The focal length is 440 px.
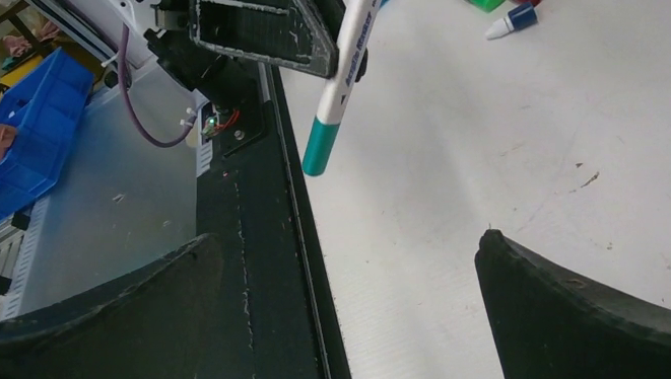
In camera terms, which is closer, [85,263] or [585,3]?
[585,3]

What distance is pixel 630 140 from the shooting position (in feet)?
1.071

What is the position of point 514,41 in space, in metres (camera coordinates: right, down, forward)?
(0.181, -0.150, 0.434)

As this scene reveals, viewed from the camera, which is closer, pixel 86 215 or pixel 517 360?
pixel 517 360

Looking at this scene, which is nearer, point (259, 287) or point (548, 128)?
point (548, 128)

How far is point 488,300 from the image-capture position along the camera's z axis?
13.6cm

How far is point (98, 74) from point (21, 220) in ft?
1.201

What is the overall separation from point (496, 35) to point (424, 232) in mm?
225

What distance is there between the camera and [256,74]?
25.07 inches

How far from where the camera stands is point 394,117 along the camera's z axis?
1.524 ft

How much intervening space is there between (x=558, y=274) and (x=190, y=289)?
0.095 metres

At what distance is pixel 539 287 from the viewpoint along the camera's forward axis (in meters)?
0.099

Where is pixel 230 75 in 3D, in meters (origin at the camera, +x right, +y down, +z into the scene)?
(-0.137, -0.151, 0.583)

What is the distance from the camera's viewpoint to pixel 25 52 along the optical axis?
3077 millimetres

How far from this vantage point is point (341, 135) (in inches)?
19.30

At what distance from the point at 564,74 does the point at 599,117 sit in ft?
0.191

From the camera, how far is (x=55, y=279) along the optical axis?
24.93 inches

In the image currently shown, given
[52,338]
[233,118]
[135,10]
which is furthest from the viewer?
[233,118]

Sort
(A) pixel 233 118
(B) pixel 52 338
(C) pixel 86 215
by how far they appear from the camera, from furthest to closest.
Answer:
(C) pixel 86 215, (A) pixel 233 118, (B) pixel 52 338

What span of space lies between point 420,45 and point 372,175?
6.99 inches

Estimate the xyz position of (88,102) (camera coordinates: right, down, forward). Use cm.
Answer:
(-50.2, -17.7, 91.0)

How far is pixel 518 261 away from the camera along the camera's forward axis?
0.112m

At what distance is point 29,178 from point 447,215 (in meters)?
0.717
